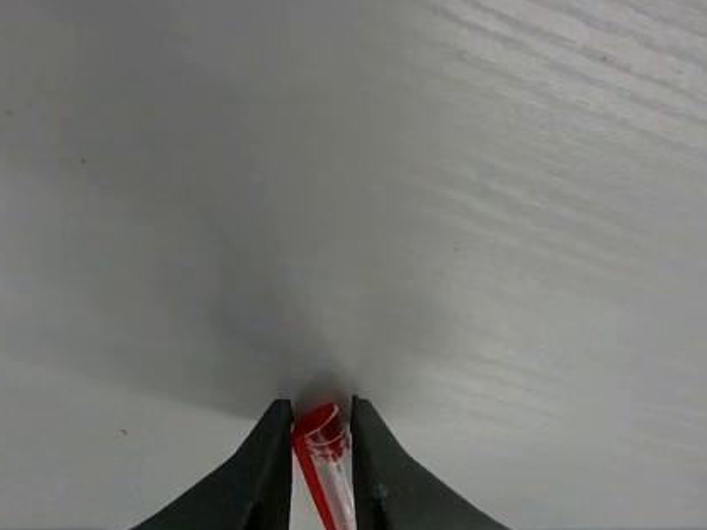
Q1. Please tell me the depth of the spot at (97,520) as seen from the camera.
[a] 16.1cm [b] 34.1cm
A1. a

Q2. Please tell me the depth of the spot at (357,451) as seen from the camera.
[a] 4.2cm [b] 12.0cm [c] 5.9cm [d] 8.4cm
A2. b

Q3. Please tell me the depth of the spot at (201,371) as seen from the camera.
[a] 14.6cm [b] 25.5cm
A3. a

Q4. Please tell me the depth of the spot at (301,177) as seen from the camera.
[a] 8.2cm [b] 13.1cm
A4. b

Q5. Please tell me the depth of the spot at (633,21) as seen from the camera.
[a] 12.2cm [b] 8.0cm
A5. a

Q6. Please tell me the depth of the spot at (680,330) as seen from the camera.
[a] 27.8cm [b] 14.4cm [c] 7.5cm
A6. b

